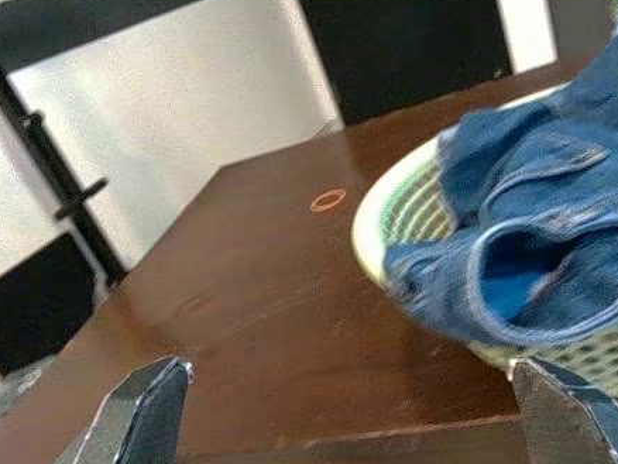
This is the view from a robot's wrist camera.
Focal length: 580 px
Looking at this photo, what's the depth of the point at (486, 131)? Estimated at 433 millimeters.
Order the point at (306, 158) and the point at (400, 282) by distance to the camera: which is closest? The point at (400, 282).
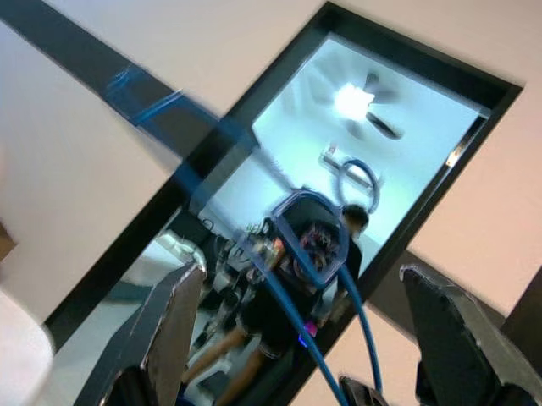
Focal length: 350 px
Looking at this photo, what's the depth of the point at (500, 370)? Estimated at 68 millimeters.
